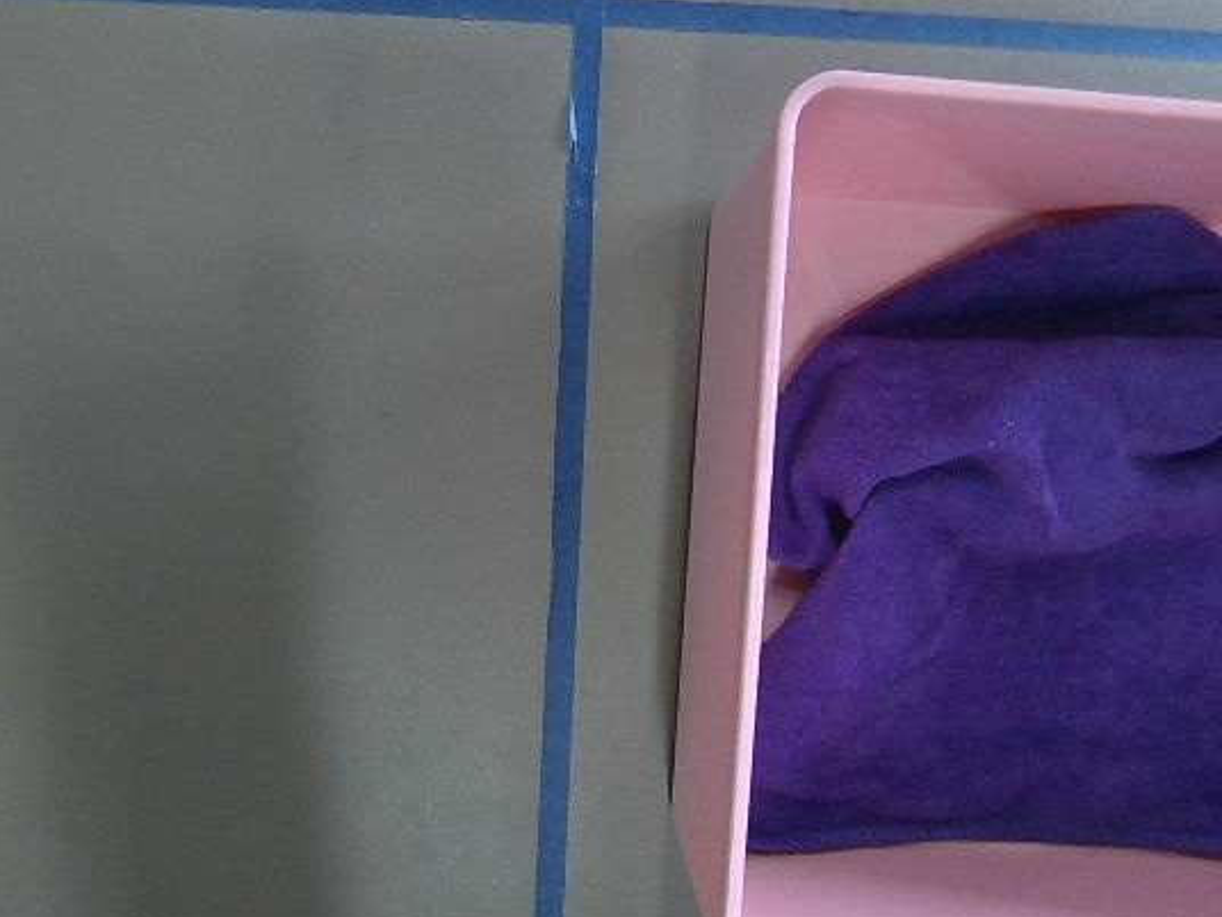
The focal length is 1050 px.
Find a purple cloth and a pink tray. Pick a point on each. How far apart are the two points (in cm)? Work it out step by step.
Purple cloth: pixel (997, 660), depth ≈ 36.5 cm
Pink tray: pixel (885, 174), depth ≈ 33.1 cm
Gap in the image plane ≈ 16.8 cm
Depth gap = 36.5 − 33.1 = 3.4 cm
Total distance = √(gap in the image plane² + depth gap²) = √(16.8² + 3.4²) = 17.1 cm
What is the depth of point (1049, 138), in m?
0.288
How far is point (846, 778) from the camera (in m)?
0.366
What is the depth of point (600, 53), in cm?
35.6
